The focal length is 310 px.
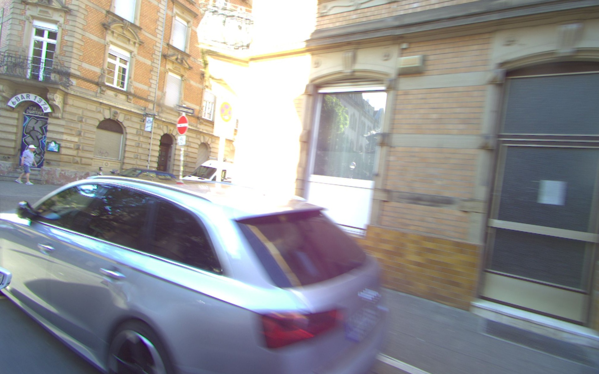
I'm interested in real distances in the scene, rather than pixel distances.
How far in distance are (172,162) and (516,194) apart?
20.4 meters

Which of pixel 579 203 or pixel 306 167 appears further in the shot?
pixel 306 167

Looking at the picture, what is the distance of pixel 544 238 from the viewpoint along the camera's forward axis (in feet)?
13.4

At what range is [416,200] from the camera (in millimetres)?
4788

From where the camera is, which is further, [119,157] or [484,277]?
[119,157]

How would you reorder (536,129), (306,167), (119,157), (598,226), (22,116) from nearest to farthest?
1. (598,226)
2. (536,129)
3. (306,167)
4. (22,116)
5. (119,157)

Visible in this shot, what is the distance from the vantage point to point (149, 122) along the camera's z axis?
1792 cm

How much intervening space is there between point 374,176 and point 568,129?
275 cm

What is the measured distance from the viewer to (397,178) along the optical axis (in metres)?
4.96

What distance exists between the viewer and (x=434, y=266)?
14.8 feet

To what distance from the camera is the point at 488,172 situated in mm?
4313

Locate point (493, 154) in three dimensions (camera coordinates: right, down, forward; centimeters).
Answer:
(271, -56, 433)

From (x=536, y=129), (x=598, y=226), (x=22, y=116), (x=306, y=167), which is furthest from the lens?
(x=22, y=116)

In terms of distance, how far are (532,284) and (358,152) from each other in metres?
3.33

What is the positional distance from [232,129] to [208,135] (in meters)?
17.4

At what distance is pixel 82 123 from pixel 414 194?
1740 cm

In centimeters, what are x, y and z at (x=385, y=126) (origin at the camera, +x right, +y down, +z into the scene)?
(140, -109, 508)

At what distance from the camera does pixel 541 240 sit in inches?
162

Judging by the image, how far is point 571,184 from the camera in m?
3.92

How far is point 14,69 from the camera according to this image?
14.6 m

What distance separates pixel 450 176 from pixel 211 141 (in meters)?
21.1

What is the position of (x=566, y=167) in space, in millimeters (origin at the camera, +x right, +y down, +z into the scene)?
(3368, -339, 3903)

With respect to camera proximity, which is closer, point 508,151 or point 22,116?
point 508,151
